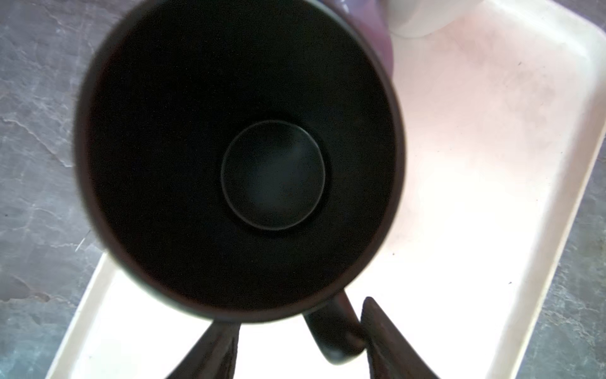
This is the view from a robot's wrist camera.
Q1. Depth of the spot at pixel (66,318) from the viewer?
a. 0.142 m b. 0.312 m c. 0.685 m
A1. a

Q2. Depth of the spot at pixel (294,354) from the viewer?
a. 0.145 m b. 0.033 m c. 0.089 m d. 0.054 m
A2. a

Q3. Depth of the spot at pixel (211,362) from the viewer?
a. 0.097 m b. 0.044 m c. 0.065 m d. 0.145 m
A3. c

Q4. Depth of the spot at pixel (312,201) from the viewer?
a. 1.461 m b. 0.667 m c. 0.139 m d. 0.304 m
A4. c

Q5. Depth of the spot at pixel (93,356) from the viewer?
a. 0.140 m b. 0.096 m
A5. a

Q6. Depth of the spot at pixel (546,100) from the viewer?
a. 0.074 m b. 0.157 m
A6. b

